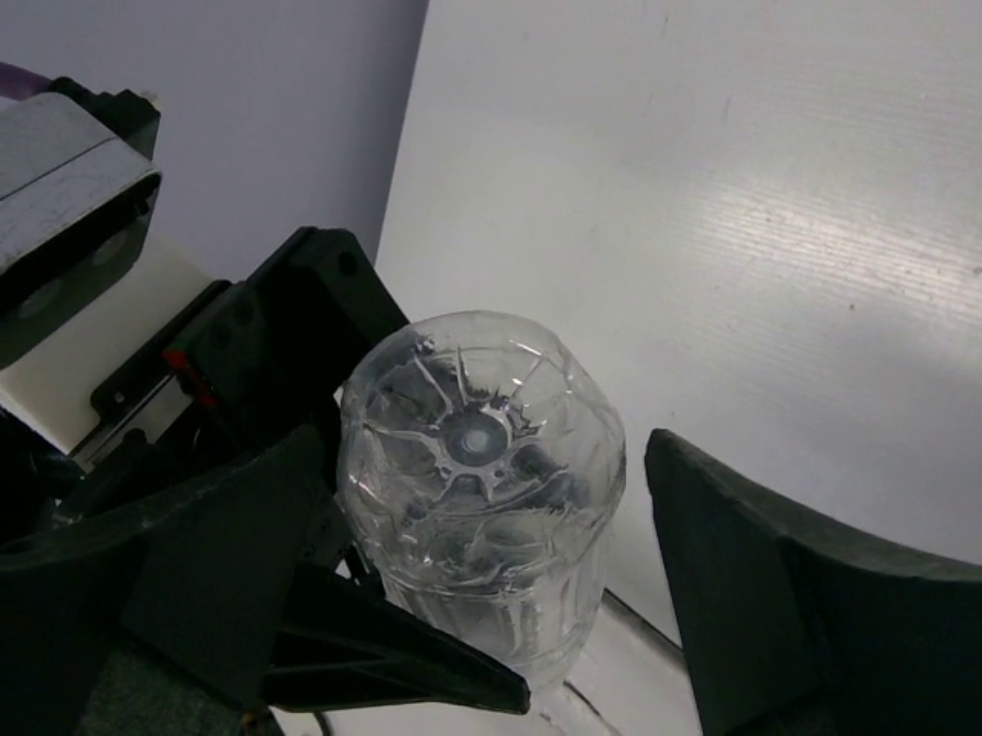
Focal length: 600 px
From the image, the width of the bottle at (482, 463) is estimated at 6.2cm.
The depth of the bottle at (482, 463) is 12.6cm.
